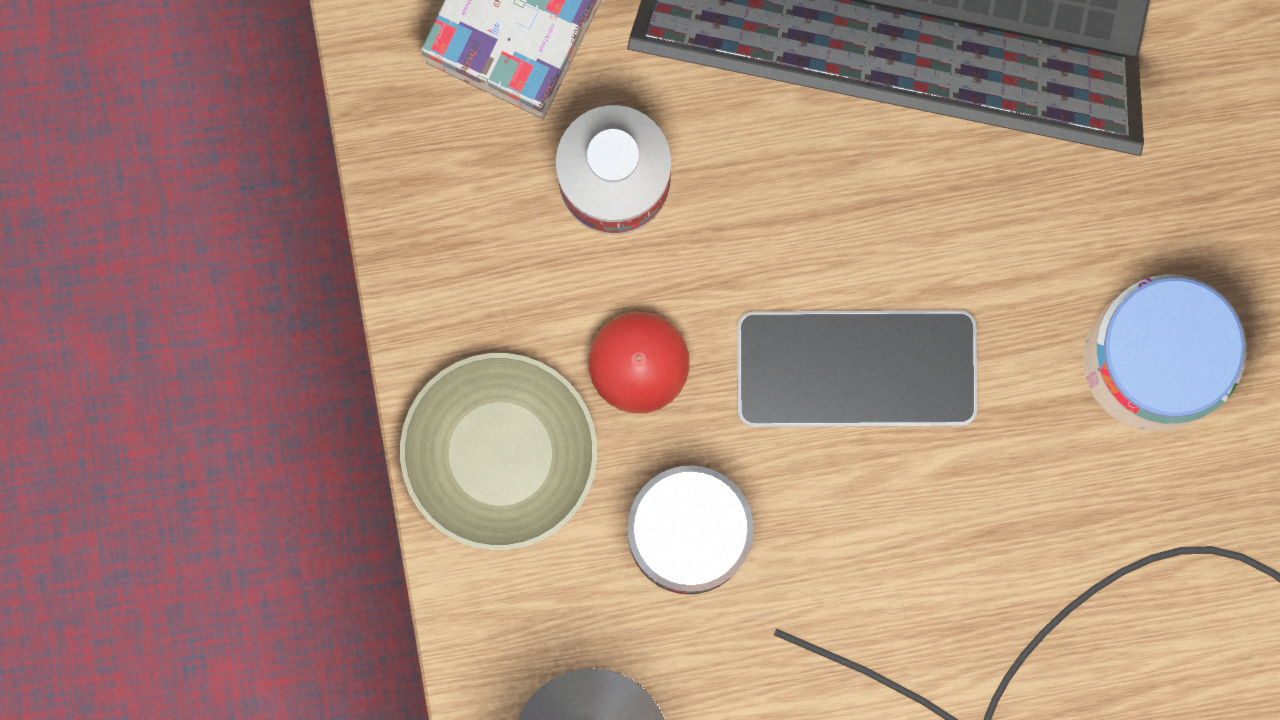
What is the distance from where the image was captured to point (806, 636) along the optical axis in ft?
9.30

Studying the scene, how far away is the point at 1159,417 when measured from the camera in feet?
9.01

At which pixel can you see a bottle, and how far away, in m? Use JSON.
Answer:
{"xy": [613, 169], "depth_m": 2.715}

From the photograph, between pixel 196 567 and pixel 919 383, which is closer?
pixel 919 383

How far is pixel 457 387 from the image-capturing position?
9.274ft

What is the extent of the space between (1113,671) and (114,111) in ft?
3.35

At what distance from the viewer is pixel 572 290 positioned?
2.85m

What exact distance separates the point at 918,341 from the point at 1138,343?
16.2cm

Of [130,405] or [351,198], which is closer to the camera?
[351,198]

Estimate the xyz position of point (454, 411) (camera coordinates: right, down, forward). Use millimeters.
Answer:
(-113, 31, 2835)

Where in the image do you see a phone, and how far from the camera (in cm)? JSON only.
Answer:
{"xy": [857, 368], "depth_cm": 283.7}

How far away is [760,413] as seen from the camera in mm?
2835

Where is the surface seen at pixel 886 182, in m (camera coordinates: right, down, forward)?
(0.151, -0.109, 2.853)

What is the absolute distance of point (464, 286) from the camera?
284.9 centimetres

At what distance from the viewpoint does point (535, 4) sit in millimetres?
2797

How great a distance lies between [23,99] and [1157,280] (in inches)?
42.86

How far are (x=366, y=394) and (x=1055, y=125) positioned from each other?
93.3 cm

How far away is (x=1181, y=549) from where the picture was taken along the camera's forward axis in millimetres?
2833
